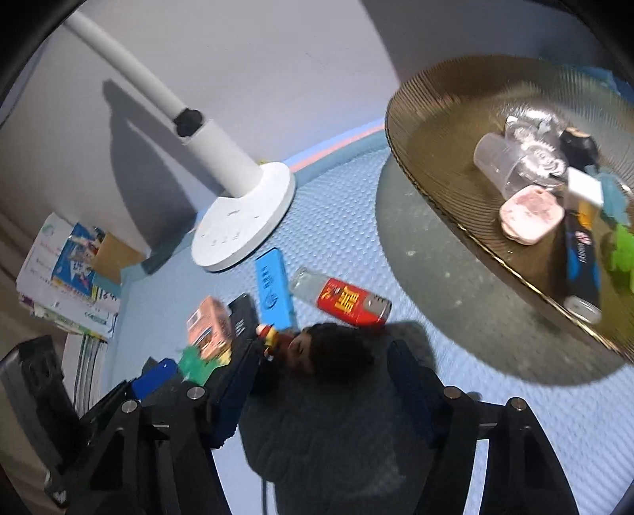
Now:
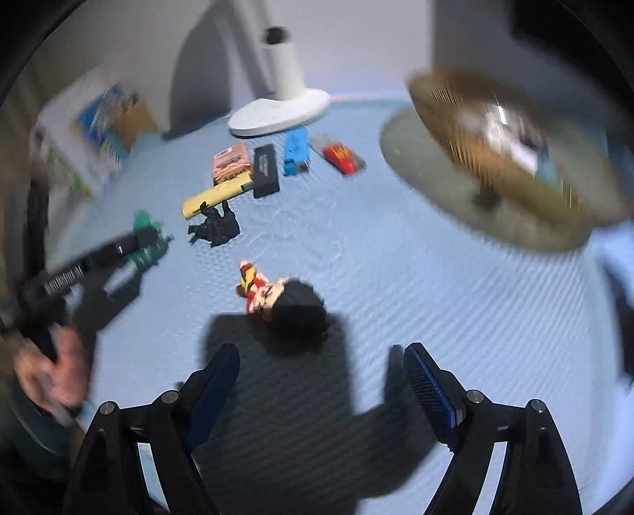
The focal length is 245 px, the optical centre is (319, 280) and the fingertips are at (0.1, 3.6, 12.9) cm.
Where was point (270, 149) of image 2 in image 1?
[246, 304]
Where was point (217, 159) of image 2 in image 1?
[189, 333]
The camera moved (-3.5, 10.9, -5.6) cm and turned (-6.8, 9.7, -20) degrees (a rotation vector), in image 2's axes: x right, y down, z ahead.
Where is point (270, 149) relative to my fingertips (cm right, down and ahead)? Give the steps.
Match in image 1: (246, 304)
Lens distortion: too large to triangulate
Depth by eye ≈ 22.4 cm
Right of the camera ≈ -5.1 cm
Down from the camera ≈ -13.6 cm
Offset = (right, down, depth) − fingertips = (-5.1, -13.6, 22.4) − (0.1, 3.6, 12.9) = (-5.2, -17.2, 9.5) cm
Between the fingers? no
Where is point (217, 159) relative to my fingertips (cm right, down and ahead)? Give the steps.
Match in image 1: (189, 333)
Lens distortion: too large to triangulate
Depth by eye ≈ 22.5 cm
Right of the camera ≈ -11.1 cm
Down from the camera ≈ -13.0 cm
Offset = (right, down, depth) − fingertips = (-11.1, -13.0, 22.5) − (0.1, 3.6, 12.9) = (-11.2, -16.6, 9.6) cm
Between the fingers? no
